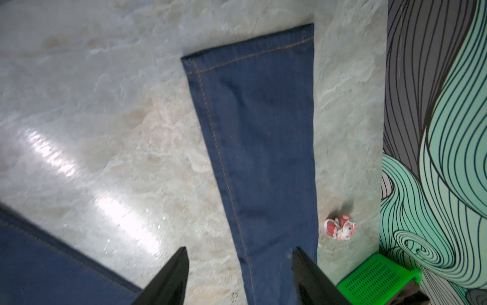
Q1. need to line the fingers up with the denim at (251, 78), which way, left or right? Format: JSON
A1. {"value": "right"}

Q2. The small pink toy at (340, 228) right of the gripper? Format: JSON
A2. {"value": true}

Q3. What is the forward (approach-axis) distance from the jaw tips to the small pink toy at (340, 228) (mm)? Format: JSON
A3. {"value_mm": 195}

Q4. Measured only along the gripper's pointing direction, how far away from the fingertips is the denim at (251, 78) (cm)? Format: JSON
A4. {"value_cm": 16.2}

